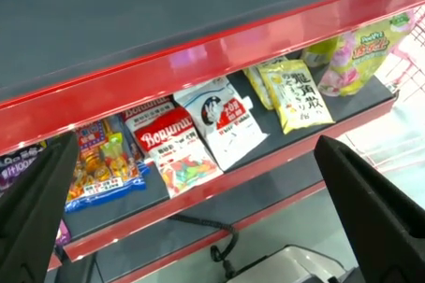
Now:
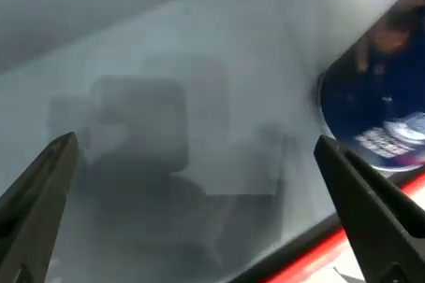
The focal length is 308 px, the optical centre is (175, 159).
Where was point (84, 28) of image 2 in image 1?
out of view
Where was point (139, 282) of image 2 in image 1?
[175, 19]
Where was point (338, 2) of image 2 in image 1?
out of view
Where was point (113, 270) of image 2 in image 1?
[163, 15]
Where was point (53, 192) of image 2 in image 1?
on the gripper
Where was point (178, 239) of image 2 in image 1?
[195, 8]
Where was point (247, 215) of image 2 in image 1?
[229, 3]
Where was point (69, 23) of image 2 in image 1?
out of view
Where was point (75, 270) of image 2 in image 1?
[145, 13]
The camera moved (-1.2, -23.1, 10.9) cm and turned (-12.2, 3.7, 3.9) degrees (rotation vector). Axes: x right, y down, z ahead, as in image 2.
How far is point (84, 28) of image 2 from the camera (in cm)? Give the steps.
In image 1: out of view, so can't triangulate
Depth ≈ 16.1 cm
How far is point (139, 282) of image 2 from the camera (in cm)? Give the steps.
In image 1: (175, 19)
Lens distortion: small
Without the rotation = (175, 19) rotated by (12.2, -3.7, -3.9) degrees = (140, -70)
Parallax in y = -70 − 282 = -352 px
Pixels from centre = -70 − 159 = -229 px
Depth = (focal length × move down − pixels from centre × move ahead) / parallax = (308 × (-23.1) − (-229) × 10.9) / (-352) = (-7114.8 − (-2496.1)) / (-352) = -4618.7 / (-352) = 13.1 cm
